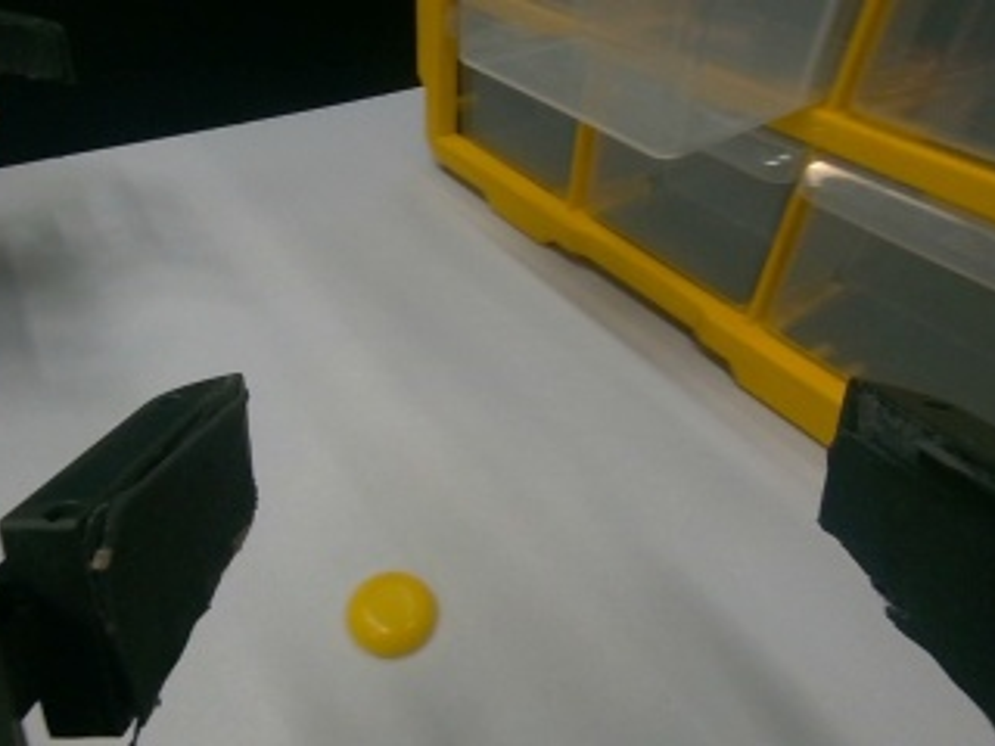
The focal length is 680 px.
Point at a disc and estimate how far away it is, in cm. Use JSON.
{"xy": [393, 613], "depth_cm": 21.4}
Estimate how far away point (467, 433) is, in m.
0.280
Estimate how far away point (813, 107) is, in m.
0.237
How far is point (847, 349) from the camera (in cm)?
26.6
